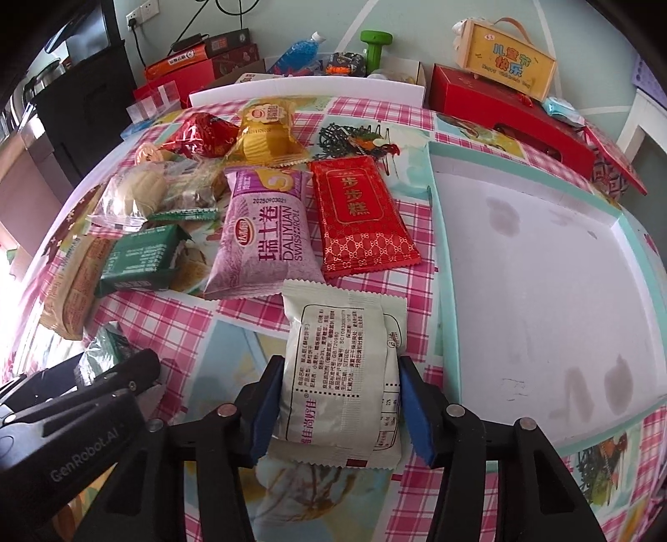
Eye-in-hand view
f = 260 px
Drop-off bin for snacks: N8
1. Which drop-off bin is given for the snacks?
The snacks go in bin N8.
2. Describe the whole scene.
A black gripper is reaching over a table with a pink checked cloth that has food pictures on it. Several wrapped snacks in different colours are spread on the left and in the middle, with a tray to the right. Boxes, a bottle and other items sit along the back near a pale wall.
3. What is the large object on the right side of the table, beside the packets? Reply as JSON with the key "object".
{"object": "white tray with a pale green rim"}
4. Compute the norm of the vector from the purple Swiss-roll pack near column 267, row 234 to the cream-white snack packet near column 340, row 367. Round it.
~3 inches.
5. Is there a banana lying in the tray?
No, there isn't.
